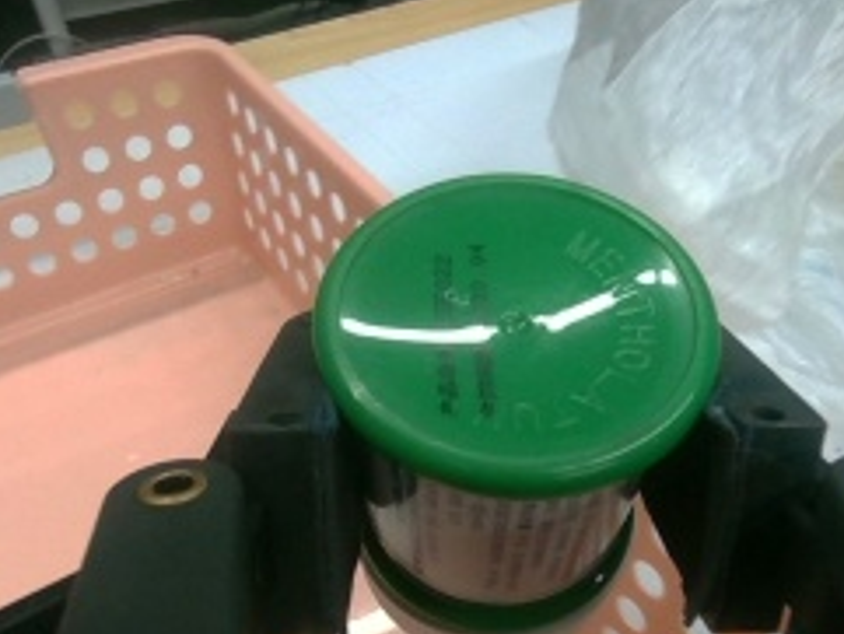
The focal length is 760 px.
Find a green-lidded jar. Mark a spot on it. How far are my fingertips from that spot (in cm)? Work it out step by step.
Where the fingertips would meet: pixel (489, 381), depth ≈ 10.8 cm
Green-lidded jar: pixel (520, 317), depth ≈ 7.0 cm
Forward = object depth - fingertip depth = 7.0 - 10.8 = -3.8 cm
Right of the fingertips ≈ 0.1 cm
Down from the fingertips ≈ -0.4 cm
Total distance = √(forward² + right² + down²) = √((-3.8)² + 0.1² + (-0.4)²) = 3.8 cm
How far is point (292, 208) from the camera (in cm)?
25.3
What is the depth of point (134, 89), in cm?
25.7
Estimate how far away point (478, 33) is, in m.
0.457
